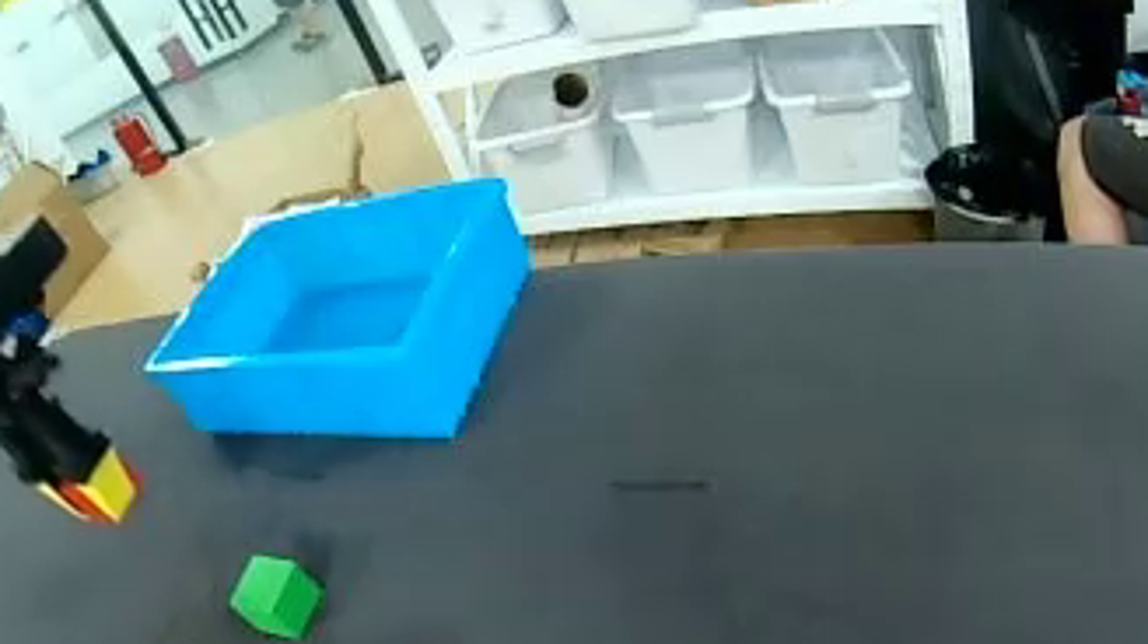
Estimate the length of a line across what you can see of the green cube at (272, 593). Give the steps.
Physical size ≈ 4.5 cm
Endpoints: (239, 572), (312, 620)
Size in the image = √((312 − 239)² + (620 − 572)²) = 87 px
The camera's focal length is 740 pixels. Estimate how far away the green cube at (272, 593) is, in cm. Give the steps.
Distance from the camera = focal length × physical size ÷ size in the image = 740 × 4.5 ÷ 87 = 38.3 cm
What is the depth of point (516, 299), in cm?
47.7
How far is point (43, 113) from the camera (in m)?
3.784
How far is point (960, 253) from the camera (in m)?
0.360
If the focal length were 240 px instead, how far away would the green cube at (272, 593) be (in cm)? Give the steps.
Distance from the camera = focal length × physical size ÷ size in the image = 240 × 4.5 ÷ 87 = 12.4 cm
